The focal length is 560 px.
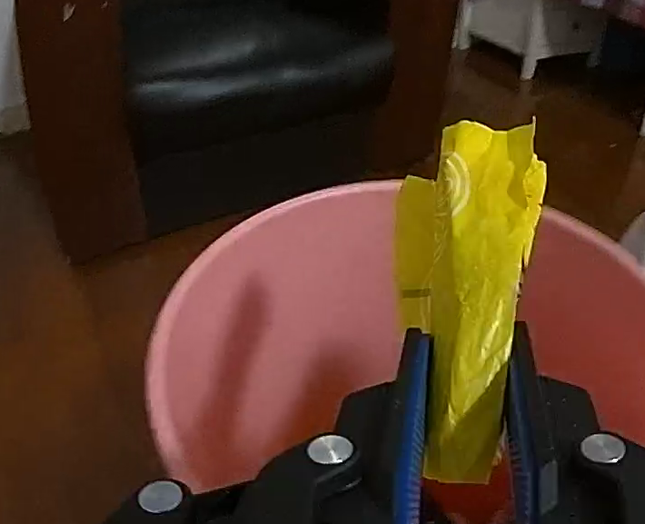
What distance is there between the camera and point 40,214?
1187 mm

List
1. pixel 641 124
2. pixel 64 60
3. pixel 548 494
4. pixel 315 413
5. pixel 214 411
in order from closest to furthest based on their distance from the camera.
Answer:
pixel 548 494
pixel 214 411
pixel 315 413
pixel 64 60
pixel 641 124

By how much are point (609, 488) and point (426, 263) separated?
0.079m

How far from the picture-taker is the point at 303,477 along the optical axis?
0.079 meters

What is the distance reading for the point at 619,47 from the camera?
1884mm

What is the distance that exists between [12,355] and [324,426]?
780mm

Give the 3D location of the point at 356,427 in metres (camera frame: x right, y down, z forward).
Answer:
(0.005, 0.029, 0.096)

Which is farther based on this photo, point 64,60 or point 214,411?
point 64,60

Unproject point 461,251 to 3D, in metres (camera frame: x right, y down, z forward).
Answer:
(0.031, -0.002, 0.122)

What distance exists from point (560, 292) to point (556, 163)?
1241 mm

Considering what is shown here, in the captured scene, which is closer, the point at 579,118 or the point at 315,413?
the point at 315,413

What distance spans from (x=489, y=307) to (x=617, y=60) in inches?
89.60

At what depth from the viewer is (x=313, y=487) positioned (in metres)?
0.077

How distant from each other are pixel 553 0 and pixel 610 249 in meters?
1.826

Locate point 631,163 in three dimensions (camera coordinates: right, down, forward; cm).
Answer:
(86.0, -26.8, 138.0)

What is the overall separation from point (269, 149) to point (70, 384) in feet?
1.931

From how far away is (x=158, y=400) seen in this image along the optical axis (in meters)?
0.189

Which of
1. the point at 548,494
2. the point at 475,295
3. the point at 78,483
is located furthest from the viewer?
the point at 78,483

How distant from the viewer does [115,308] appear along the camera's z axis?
0.972 m

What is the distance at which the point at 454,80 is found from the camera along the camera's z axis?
182.8cm

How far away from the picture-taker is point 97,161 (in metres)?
0.940

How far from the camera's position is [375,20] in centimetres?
108.9

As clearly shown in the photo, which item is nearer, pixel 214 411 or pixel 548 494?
pixel 548 494
